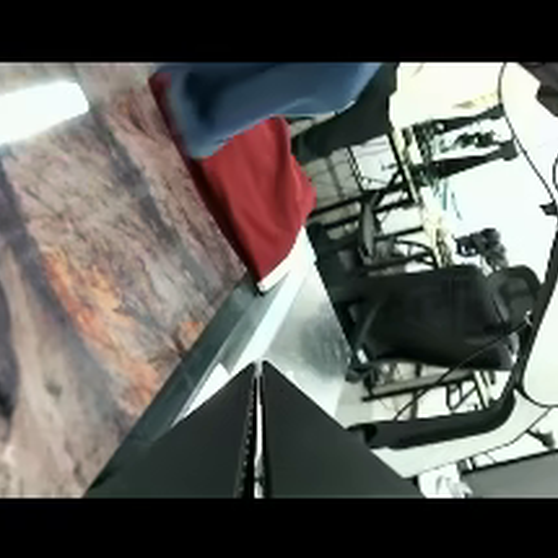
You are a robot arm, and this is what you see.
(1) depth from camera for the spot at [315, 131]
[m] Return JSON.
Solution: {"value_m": 2.349}
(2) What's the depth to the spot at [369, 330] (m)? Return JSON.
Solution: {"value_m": 1.968}
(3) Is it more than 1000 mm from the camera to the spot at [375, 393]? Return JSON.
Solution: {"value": true}
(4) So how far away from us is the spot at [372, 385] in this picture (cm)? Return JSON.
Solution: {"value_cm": 324.7}
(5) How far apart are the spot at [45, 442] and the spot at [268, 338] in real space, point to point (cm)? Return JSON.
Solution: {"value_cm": 47.0}
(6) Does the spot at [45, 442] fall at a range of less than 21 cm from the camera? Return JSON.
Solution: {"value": false}
